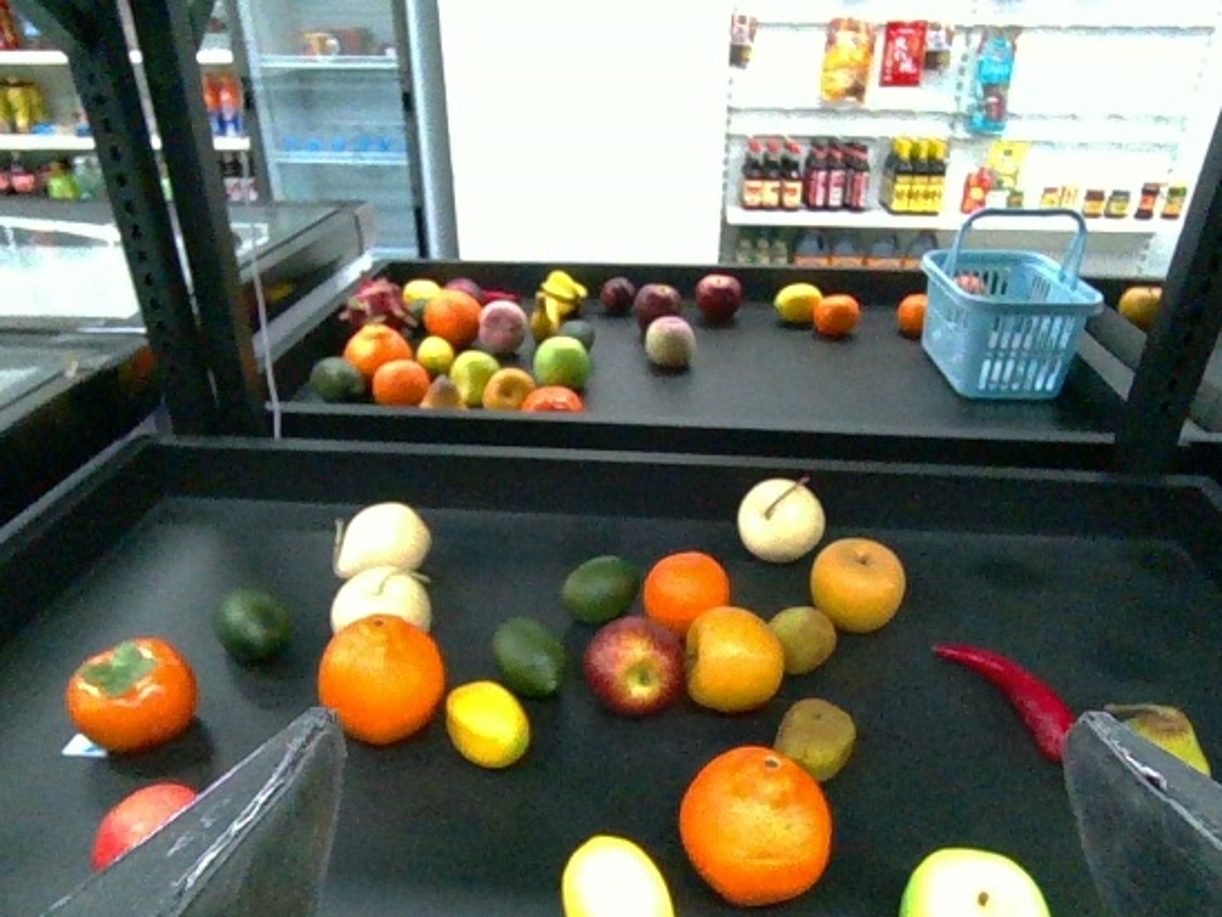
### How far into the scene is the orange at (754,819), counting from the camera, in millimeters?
The depth is 558 millimeters.

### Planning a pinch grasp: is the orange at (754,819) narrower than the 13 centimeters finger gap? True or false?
True

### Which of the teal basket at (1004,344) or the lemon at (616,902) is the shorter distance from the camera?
The lemon is closer to the camera.

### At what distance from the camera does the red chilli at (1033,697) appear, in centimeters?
Close to 72.5 centimeters.

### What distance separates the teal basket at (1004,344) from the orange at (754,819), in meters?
Roughly 1.093 meters.

